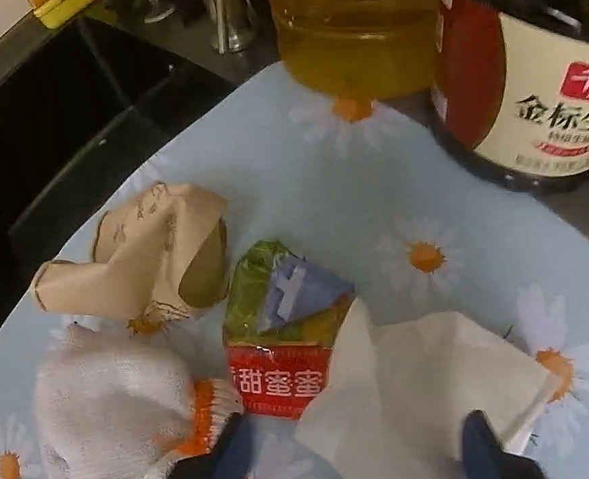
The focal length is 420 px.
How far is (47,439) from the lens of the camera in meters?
0.13

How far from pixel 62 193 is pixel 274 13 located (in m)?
0.48

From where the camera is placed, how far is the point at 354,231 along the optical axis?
0.19m

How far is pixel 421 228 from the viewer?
0.18 meters

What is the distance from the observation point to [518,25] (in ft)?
0.37

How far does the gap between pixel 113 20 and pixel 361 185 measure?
0.40 meters

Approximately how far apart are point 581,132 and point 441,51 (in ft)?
0.22

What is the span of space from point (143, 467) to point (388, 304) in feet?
0.38

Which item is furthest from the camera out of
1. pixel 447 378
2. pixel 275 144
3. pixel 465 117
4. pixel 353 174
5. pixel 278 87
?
pixel 278 87

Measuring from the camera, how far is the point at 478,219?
0.18 m

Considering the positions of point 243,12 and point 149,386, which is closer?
point 149,386

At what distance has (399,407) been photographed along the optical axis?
118mm

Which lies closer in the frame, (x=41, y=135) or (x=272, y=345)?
(x=272, y=345)

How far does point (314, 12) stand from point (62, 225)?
0.47 meters

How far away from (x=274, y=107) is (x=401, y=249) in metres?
0.12

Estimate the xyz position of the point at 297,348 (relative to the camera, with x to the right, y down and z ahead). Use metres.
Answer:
(0.001, 0.040, 0.150)

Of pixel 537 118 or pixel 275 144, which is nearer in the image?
pixel 537 118

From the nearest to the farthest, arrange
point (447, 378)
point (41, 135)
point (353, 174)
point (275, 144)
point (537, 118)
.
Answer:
1. point (447, 378)
2. point (537, 118)
3. point (353, 174)
4. point (275, 144)
5. point (41, 135)

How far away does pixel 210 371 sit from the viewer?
0.17m

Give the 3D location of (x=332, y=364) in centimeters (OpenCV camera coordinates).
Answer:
(1.3, 4.4, 14.3)

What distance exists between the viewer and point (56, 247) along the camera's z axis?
1.672 feet

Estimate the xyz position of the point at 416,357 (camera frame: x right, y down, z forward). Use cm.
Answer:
(3.9, 3.7, 12.7)

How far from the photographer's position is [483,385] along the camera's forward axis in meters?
0.11
